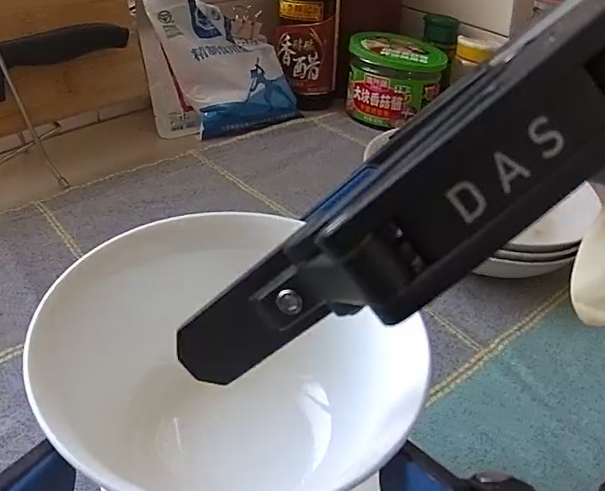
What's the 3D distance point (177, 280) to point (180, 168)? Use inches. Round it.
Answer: Looks like 13in.
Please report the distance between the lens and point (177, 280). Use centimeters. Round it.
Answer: 19cm from the camera.
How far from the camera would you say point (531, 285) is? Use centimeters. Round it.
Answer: 39cm or so.
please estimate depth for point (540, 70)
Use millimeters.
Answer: That's 81mm.
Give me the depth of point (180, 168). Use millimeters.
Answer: Its depth is about 502mm.
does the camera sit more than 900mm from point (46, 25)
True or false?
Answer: False.
